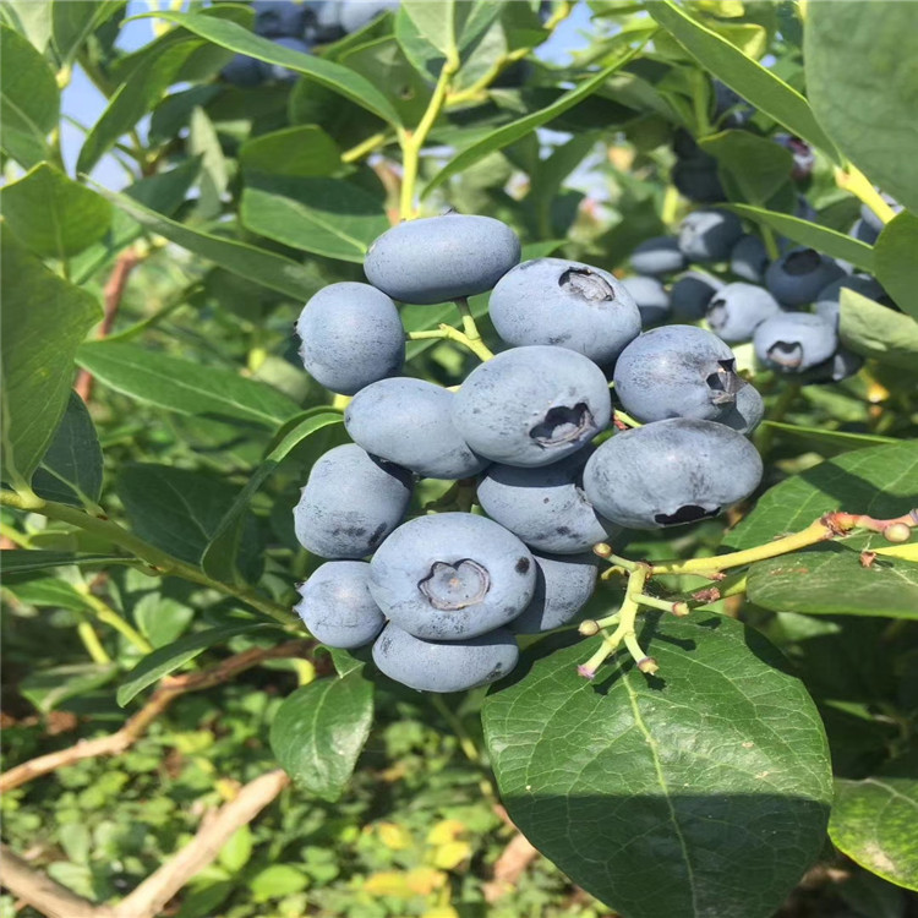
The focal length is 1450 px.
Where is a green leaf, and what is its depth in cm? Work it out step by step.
Location: (285, 59)
Edge pixels: (146, 15), (398, 120)
Apparent size = √((398 - 146)² + (120 - 15)²) = 273 px
Real size ≈ 3.6 cm
Depth = focal length × real size / apparent size = 1450 × 3.6 / 273 = 19.1 cm
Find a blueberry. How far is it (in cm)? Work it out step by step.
Location: (671, 473)
Edge pixels: (584, 486), (760, 459)
Apparent size = √((760 - 584)² + (486 - 459)²) = 178 px
Real size ≈ 1.7 cm
Depth = focal length × real size / apparent size = 1450 × 1.7 / 178 = 13.8 cm
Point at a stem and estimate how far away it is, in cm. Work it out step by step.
Location: (421, 137)
Edge pixels: (402, 218), (454, 52)
Apparent size = √((454 - 402)² + (218 - 52)²) = 174 px
Real size ≈ 2.5 cm
Depth = focal length × real size / apparent size = 1450 × 2.5 / 174 = 20.8 cm
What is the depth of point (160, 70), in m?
0.213
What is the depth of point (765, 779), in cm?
14.5
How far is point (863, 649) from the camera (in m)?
0.224
